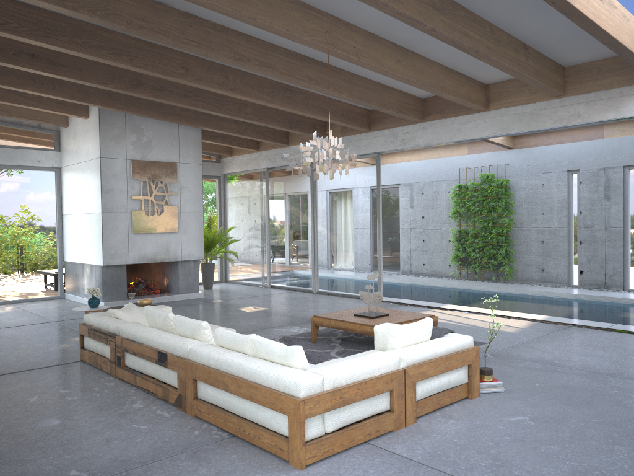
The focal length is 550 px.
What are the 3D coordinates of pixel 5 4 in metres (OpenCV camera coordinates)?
(-3.42, -2.57, 6.03)

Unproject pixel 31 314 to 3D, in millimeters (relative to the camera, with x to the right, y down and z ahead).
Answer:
(-4817, 1292, 9275)

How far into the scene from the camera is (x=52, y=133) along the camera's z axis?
11.1 metres

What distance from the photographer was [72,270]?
11.0 m

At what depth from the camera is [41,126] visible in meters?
11.0

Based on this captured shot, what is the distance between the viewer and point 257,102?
8.44 meters

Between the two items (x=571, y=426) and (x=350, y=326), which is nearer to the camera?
(x=571, y=426)

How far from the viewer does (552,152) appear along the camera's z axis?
11.9 meters

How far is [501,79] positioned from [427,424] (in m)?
5.77

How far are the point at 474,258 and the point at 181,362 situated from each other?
32.5 ft

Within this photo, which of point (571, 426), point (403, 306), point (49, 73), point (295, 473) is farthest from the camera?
point (403, 306)

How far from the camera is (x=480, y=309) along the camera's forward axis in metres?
9.06

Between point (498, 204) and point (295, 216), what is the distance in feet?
15.5

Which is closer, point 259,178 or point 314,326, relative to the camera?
point 314,326

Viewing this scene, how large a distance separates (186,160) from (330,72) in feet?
13.9

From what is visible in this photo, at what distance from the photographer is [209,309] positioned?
9.51 m

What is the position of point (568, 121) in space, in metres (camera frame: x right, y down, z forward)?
(3.39, -1.58, 7.42)

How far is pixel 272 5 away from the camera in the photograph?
18.2 feet

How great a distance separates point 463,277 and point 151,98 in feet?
28.3

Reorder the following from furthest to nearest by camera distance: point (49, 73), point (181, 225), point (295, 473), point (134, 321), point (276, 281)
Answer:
point (276, 281) > point (181, 225) > point (49, 73) > point (134, 321) > point (295, 473)

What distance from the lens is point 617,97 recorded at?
695cm

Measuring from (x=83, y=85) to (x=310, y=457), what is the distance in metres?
7.69

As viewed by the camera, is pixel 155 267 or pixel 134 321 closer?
pixel 134 321
